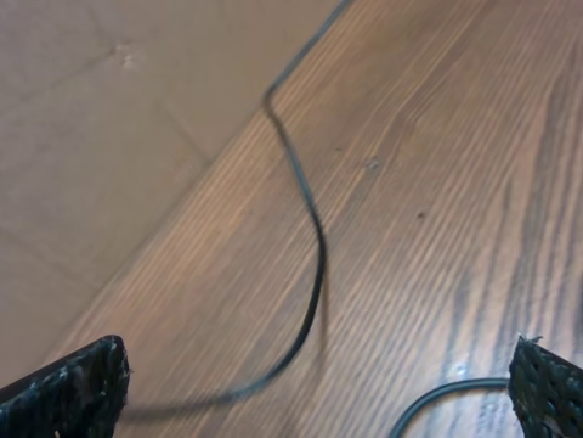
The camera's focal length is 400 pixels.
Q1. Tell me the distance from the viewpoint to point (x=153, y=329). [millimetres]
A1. 289 mm

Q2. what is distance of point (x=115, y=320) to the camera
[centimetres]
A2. 31.1 cm

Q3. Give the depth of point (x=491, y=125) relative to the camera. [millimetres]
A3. 264 mm

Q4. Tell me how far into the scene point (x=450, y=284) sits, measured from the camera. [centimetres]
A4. 21.2 cm

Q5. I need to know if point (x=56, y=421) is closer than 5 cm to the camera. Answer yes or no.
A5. No

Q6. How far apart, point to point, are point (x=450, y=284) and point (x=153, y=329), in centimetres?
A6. 20.5 cm

